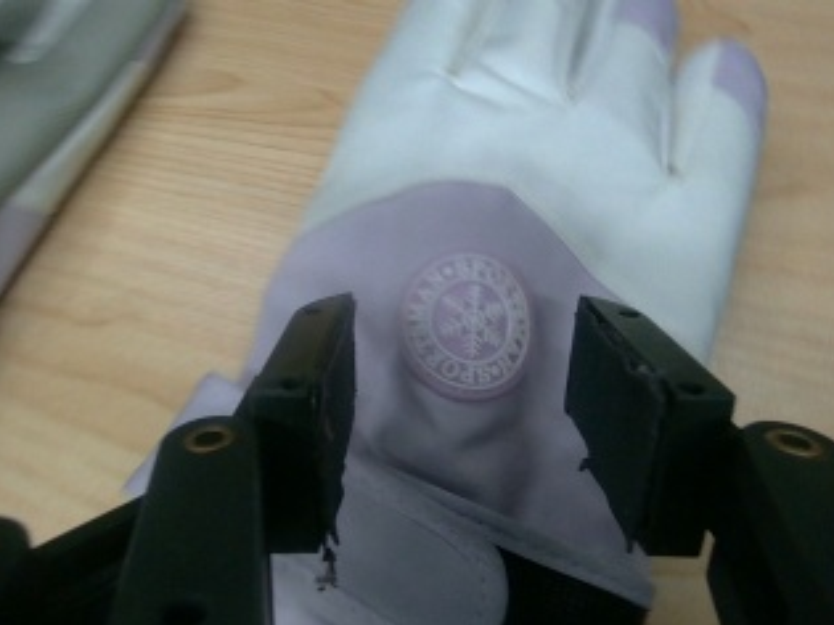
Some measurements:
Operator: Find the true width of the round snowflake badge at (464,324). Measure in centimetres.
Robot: About 2.7 centimeters.
